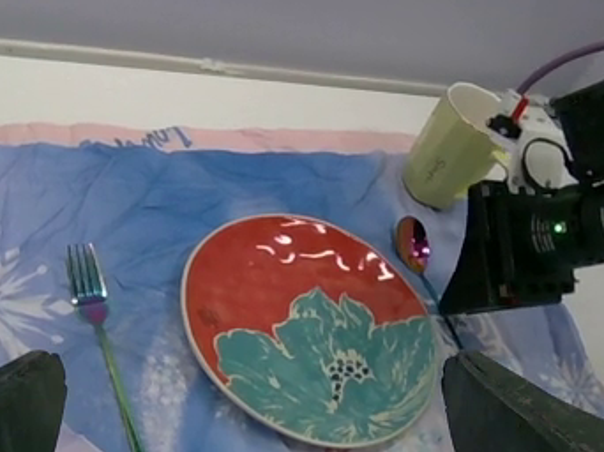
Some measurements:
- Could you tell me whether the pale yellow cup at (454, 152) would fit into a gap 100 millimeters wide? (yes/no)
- yes
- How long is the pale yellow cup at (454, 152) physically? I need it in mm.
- 124 millimeters
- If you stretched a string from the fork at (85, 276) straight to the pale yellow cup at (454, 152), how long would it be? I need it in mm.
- 367 millimeters
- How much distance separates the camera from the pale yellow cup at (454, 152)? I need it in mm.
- 662 millimeters
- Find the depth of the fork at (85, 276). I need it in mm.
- 505 millimeters
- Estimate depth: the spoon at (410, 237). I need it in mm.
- 653 millimeters
